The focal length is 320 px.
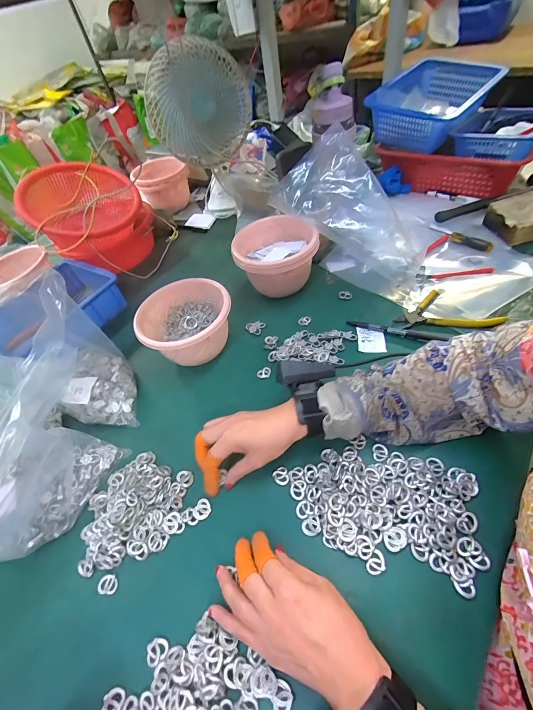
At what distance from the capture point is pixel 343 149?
548 millimetres

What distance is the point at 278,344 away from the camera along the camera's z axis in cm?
53.9

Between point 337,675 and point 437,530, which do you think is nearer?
point 337,675

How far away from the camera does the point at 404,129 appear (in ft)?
2.22

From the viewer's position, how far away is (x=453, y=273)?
57.1cm

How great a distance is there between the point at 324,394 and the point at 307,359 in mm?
138

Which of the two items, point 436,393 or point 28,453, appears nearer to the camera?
point 436,393

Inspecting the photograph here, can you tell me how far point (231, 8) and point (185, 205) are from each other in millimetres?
466

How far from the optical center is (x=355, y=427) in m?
0.37

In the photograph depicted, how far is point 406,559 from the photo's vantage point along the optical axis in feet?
1.06

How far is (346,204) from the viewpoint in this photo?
0.54m

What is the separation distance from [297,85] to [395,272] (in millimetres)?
2201

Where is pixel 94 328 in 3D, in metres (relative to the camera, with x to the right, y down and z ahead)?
(-0.258, -0.039, 0.488)

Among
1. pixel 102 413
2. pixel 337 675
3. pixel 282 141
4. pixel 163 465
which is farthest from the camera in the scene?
pixel 282 141

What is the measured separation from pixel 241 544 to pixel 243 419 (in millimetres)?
130

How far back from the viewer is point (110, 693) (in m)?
0.29

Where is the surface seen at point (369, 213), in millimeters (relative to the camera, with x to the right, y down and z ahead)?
(169, -233, 532)

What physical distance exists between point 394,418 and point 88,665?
15.48 inches

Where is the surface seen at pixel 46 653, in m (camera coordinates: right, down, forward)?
(-0.219, 0.297, 0.323)

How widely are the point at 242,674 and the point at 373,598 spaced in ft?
0.44

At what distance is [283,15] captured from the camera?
5.982ft

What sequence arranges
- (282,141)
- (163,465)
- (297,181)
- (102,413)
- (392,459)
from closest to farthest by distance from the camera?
(392,459) < (163,465) < (102,413) < (297,181) < (282,141)

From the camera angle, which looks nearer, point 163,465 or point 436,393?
point 436,393
